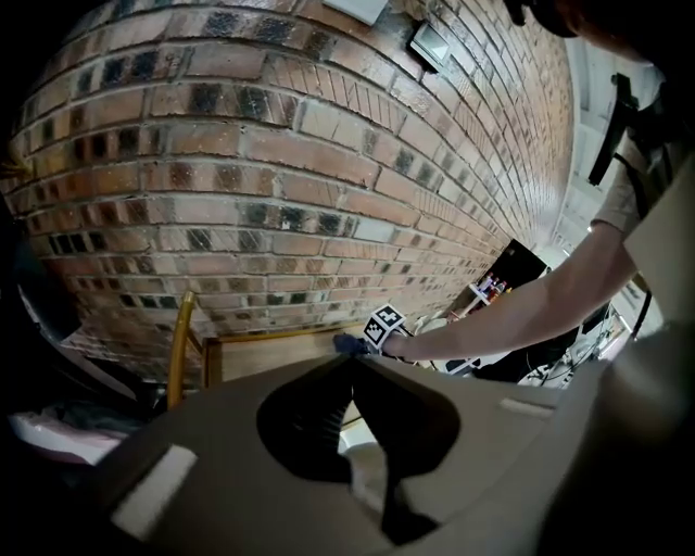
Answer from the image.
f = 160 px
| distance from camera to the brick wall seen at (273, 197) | 256 millimeters |
